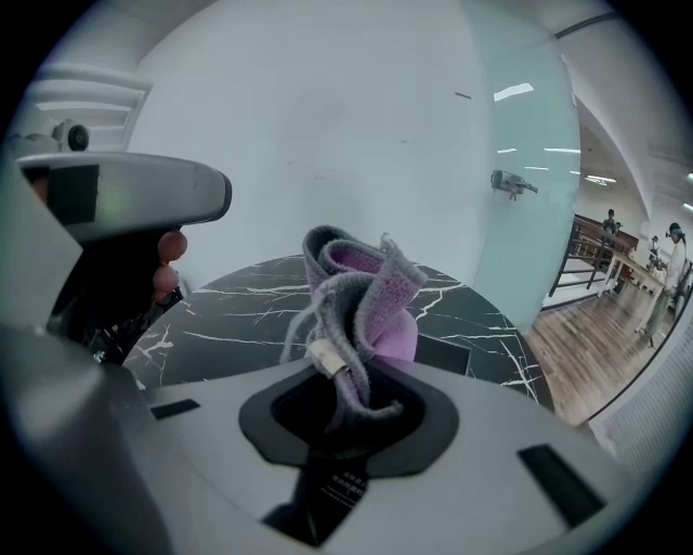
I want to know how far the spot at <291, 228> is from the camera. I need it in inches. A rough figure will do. About 29 in from the camera.
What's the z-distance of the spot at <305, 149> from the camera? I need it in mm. Roughly 579 mm from the viewpoint.
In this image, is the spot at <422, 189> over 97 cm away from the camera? No.
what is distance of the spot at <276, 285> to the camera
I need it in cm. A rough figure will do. About 40 cm from the camera.
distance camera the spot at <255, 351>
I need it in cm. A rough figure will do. It's about 22 cm away.
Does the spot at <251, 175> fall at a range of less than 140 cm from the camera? Yes.
